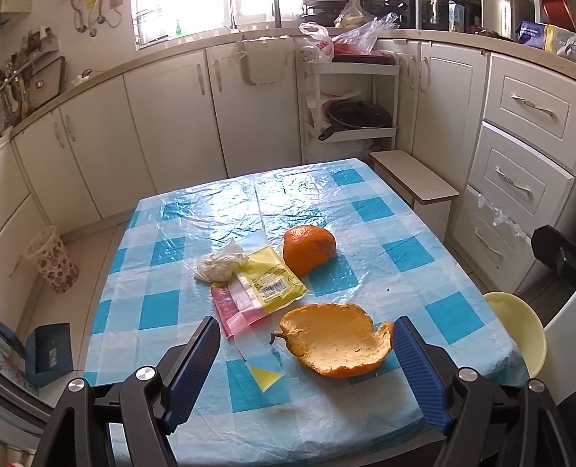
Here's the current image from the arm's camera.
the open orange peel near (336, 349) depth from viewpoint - 23.8 centimetres.
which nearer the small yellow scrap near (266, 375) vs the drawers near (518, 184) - The small yellow scrap.
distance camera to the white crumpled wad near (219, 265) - 32.9 centimetres.
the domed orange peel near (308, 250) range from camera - 32.4 centimetres.
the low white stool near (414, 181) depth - 81.4 centimetres.
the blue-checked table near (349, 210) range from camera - 42.3 centimetres.
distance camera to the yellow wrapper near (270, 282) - 30.5 centimetres.
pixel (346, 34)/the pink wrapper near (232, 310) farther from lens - Pixel (346, 34).
